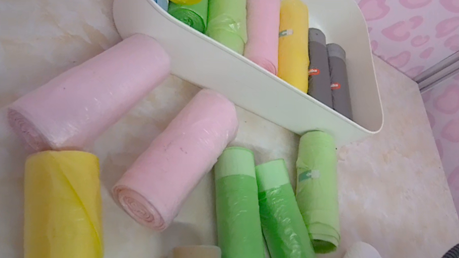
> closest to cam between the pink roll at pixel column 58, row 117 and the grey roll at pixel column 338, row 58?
The pink roll
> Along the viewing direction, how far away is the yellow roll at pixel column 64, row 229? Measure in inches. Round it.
Approximately 8 in
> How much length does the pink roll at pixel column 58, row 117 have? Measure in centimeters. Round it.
Approximately 13 cm
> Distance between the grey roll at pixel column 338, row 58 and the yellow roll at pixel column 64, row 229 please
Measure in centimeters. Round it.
Approximately 43 cm
